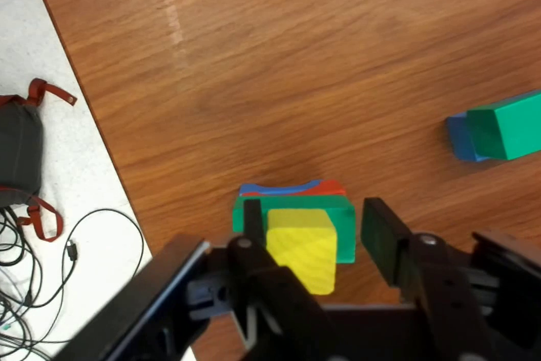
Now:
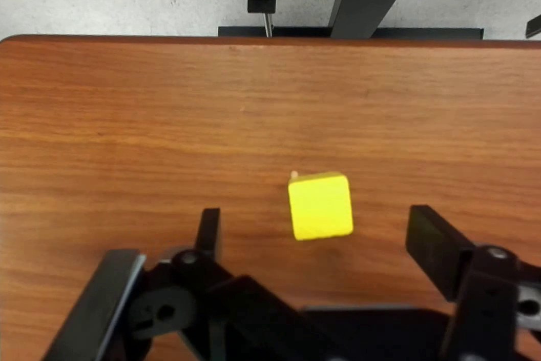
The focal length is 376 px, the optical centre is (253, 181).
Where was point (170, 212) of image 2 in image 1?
[248, 52]
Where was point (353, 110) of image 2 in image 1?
out of view
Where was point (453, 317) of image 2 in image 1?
on the gripper
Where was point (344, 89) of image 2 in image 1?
out of view
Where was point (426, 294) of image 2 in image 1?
[488, 24]
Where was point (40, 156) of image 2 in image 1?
[118, 54]
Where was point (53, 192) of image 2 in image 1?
[142, 81]
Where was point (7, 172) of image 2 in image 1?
[95, 81]
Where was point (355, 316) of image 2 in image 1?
on the gripper
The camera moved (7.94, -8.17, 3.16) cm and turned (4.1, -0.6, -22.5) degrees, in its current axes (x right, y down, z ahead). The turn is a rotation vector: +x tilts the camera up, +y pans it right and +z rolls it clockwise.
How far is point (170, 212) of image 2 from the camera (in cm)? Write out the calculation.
Match in image 1: (248, 52)
Lens distortion: small
Without the rotation = (248, 52) rotated by (-4.1, 0.6, 22.5) degrees = (295, 89)
Disparity in x = 295 - 170 = 125 px
Pixels from centre = 295 - 253 = 42 px
Depth = (focal length · move right - pixels from centre · move ahead) / disparity = (376 · 7.94 - 42 · 3.16) / 125 = (2985.44 - 132.72) / 125 = 2852.72 / 125 = 22.8 cm
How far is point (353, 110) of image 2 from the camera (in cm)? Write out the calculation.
Match in image 1: out of view, so can't triangulate
Estimated depth ≈ 21.0 cm
